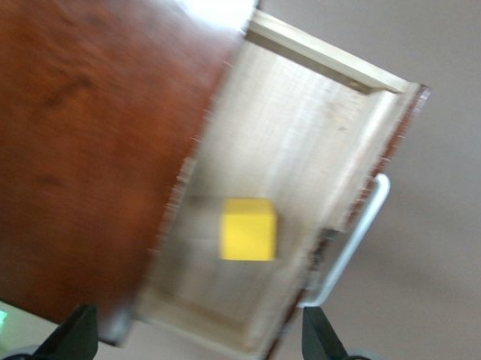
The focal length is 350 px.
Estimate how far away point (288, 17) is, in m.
0.440
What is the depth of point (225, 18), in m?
0.254
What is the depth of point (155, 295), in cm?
40.3
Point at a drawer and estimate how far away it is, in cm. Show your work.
Position in the image: (308, 120)
Endpoints: (205, 343), (342, 52)
Span in the image = sqrt((342 - 205)**2 + (343 - 52)**2) = 322 px
Physical span ~ 32.5 cm
Distance from the camera = focal length * physical span / span in the image = 350 * 32.5 / 322 = 35.3 cm
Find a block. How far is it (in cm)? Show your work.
Position in the image: (248, 219)
Endpoints: (248, 198), (248, 260)
Span in the image = 260 - 198 = 62 px
Physical span ~ 6.2 cm
Distance from the camera = focal length * physical span / span in the image = 350 * 6.2 / 62 = 35.0 cm
